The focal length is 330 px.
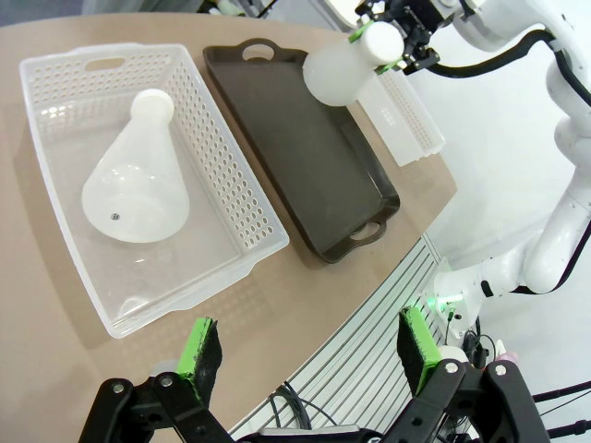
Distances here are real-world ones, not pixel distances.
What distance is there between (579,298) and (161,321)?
1769mm

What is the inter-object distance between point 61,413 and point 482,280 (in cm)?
95.6

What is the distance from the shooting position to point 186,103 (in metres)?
0.388

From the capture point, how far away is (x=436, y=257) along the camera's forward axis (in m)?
1.019

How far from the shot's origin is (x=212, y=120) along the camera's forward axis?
0.370 metres

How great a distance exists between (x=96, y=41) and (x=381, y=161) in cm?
60.8

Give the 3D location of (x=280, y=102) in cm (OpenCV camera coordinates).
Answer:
(-2.6, -21.7, 56.1)

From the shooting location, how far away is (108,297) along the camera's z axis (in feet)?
0.956

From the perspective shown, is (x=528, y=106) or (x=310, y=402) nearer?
(x=310, y=402)

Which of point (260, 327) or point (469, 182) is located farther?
point (469, 182)

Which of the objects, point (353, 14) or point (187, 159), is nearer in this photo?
point (187, 159)

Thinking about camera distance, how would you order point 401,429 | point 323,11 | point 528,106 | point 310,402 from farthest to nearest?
point 528,106 → point 323,11 → point 310,402 → point 401,429

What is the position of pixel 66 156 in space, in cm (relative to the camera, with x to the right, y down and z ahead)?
(-25.2, -7.7, 30.3)

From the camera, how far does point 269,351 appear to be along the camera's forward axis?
385 millimetres

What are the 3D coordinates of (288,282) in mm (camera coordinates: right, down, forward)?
(-9, 75, 441)

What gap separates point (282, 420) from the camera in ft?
1.603

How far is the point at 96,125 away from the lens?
0.337 m

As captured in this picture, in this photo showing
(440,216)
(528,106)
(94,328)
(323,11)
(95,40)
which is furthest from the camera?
(440,216)

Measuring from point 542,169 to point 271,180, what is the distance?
4.716 ft

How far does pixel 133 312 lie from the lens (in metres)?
0.302

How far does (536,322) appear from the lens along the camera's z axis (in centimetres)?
137.7

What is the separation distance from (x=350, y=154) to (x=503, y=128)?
113.8 cm

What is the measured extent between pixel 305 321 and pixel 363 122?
0.496 metres
